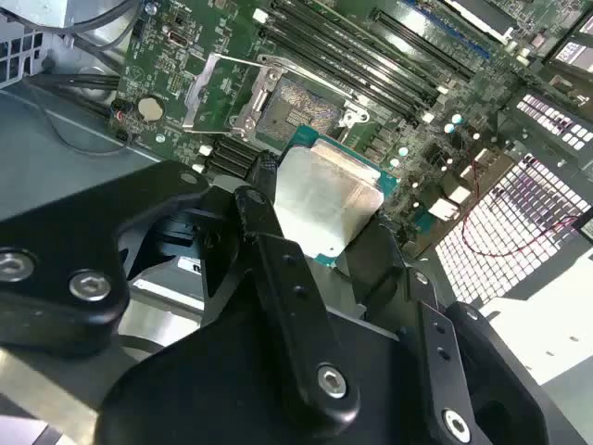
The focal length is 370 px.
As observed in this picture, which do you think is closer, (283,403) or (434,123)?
(283,403)

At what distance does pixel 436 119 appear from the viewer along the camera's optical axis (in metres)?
0.307

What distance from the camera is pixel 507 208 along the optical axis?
0.281m

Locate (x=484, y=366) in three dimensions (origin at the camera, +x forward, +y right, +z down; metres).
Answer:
(0.100, 0.052, 0.040)

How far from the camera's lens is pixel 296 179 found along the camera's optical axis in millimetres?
140

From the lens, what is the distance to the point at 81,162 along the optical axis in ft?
0.918

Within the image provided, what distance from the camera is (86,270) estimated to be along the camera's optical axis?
6.2 centimetres

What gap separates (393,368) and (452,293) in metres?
0.242

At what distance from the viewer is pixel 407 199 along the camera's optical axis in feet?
1.161

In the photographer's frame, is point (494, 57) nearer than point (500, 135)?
Yes

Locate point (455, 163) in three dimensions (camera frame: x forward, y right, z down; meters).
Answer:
(0.327, 0.143, -0.051)

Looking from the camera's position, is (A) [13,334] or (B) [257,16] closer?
(A) [13,334]

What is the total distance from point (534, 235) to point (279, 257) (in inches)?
9.21

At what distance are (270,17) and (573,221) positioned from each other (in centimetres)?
24.2

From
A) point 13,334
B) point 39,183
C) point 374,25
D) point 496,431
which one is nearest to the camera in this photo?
point 13,334

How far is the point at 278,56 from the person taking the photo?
0.924 ft

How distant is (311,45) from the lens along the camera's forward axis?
0.275 m

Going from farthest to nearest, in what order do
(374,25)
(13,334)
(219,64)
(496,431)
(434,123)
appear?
(434,123) → (219,64) → (374,25) → (496,431) → (13,334)

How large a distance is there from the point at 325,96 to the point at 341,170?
176mm

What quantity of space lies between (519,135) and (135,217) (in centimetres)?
31.5

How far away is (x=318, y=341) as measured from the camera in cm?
6.9

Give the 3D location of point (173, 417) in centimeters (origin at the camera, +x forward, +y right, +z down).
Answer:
(5.3, -1.8, 2.9)
